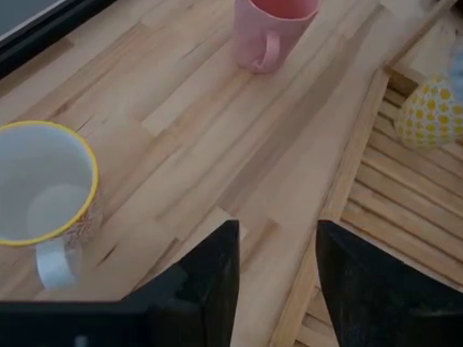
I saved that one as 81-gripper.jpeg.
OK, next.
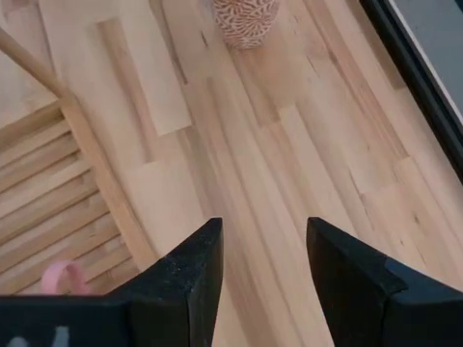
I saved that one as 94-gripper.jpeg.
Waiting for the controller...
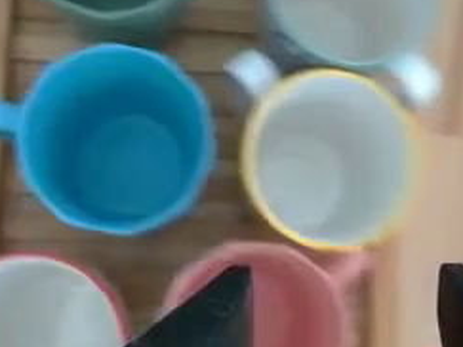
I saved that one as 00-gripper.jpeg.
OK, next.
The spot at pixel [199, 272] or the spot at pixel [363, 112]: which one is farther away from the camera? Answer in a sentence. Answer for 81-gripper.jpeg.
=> That's the spot at pixel [363, 112].
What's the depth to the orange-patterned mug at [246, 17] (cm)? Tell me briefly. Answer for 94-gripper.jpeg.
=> Close to 32.2 cm.
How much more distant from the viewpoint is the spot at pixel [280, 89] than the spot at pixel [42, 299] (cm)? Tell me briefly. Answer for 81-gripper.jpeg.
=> 13.0 cm, approximately.
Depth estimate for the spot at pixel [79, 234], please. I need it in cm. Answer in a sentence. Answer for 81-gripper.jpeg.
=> The spot at pixel [79, 234] sits about 25.8 cm away.
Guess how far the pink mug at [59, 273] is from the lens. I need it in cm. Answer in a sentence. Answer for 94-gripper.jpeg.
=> The depth is 24.8 cm.
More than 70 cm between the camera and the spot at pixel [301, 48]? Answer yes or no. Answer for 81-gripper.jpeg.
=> no
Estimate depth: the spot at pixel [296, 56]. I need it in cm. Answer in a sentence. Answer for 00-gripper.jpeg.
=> The camera is 30.7 cm from the spot at pixel [296, 56].
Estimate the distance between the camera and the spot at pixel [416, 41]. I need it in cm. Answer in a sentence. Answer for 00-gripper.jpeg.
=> It's 29.7 cm away.
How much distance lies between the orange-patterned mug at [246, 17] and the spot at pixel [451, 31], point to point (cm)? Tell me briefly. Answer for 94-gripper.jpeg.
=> approx 153.3 cm
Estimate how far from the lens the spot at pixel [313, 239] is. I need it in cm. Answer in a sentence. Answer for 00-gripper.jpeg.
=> The camera is 28.2 cm from the spot at pixel [313, 239].
